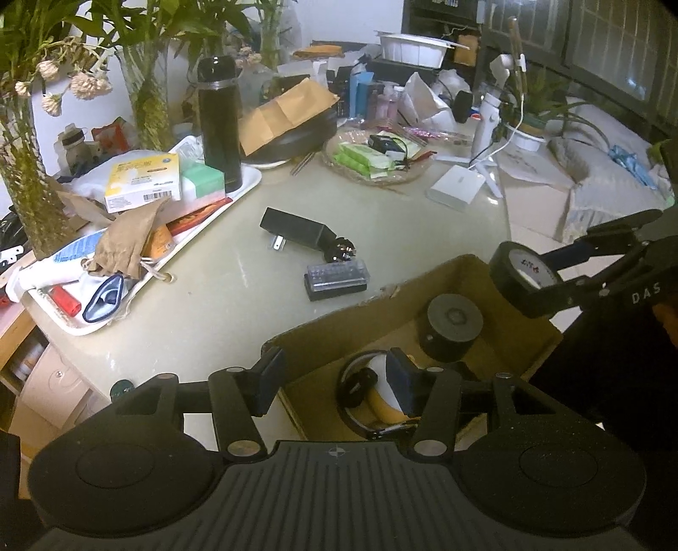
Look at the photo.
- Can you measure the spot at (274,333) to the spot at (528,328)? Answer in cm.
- About 25.7cm.
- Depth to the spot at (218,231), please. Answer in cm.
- About 44.5cm.
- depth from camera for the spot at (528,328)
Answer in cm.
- About 26.0cm.
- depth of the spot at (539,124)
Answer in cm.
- About 128.8cm.
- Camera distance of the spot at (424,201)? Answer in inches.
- About 21.0in.
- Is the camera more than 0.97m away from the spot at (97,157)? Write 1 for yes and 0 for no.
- 0
